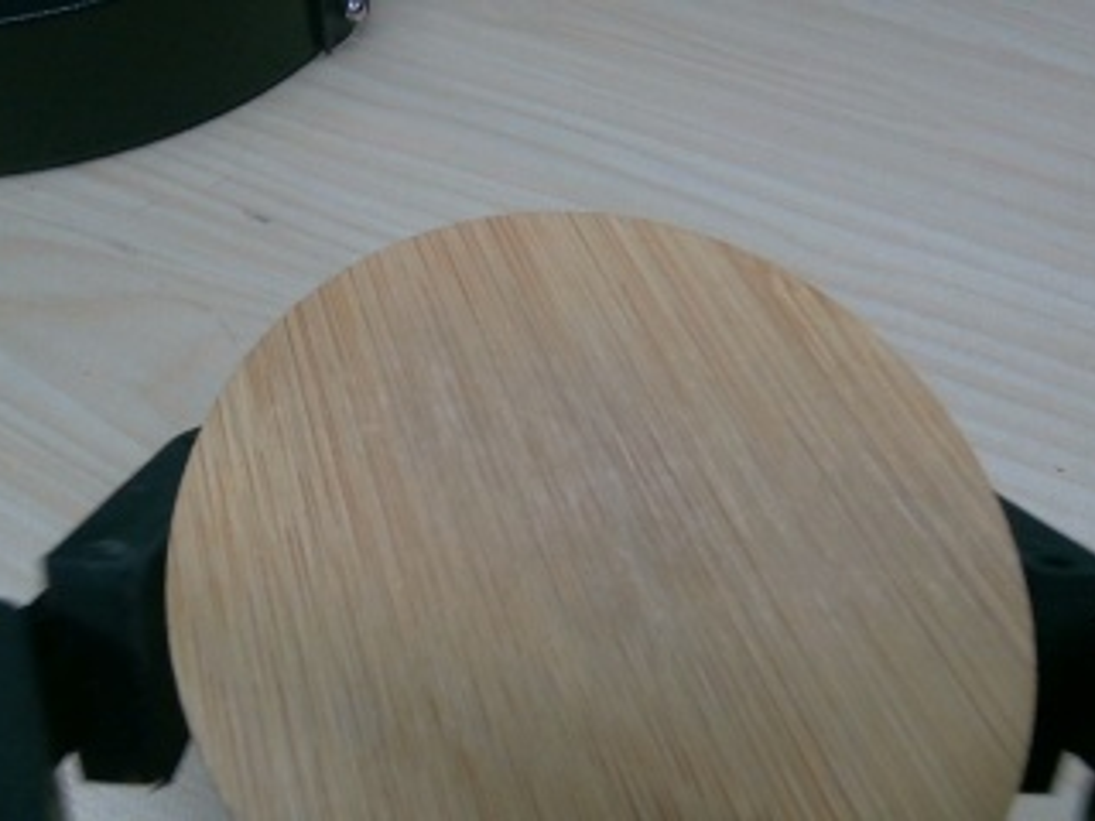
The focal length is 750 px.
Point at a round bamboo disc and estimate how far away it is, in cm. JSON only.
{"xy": [600, 528], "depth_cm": 6.7}
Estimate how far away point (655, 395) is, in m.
0.075
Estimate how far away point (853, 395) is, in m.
0.075
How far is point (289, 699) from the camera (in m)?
0.061
